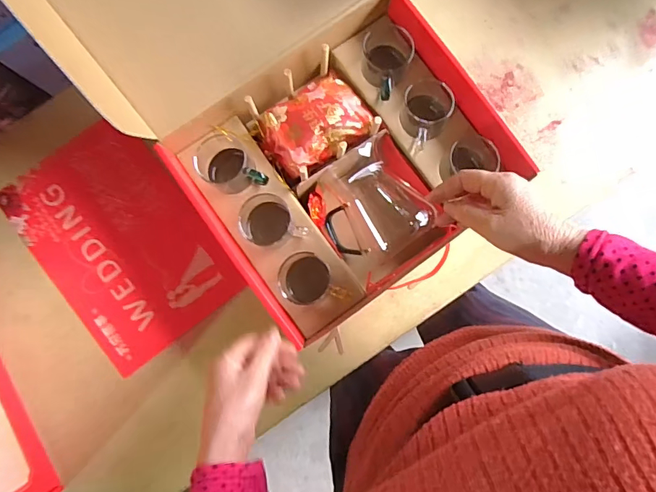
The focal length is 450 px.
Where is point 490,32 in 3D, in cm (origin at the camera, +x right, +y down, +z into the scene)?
(23.1, -30.4, 62.1)

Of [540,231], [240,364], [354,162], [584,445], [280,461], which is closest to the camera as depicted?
[584,445]

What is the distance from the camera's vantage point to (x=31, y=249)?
0.59m

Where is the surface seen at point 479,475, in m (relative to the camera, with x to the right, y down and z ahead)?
(0.074, 0.112, 0.220)

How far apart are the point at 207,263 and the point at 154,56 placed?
0.25 m

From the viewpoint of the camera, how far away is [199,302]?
0.59 m

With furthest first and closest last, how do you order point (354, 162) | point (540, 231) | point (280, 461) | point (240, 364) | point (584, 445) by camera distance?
1. point (280, 461)
2. point (354, 162)
3. point (240, 364)
4. point (540, 231)
5. point (584, 445)

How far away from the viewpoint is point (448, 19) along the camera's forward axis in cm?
61.8

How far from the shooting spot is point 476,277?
60.0 centimetres

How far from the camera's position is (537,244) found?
1.209ft

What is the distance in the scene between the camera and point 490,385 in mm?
319

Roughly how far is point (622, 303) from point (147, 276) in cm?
52.3

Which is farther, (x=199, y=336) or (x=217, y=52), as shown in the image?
(x=199, y=336)

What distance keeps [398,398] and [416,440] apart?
0.304 feet

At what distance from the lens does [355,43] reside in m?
0.55

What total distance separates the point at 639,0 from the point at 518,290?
2.565ft

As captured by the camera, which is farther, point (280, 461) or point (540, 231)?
point (280, 461)

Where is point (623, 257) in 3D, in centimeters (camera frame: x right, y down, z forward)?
(22.9, 0.9, 33.8)

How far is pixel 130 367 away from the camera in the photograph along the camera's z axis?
58.1 cm

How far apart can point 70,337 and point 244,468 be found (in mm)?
325

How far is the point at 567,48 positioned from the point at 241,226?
0.53 meters

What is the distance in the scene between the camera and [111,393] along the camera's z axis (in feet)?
1.89

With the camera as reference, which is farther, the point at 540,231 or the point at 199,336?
the point at 199,336
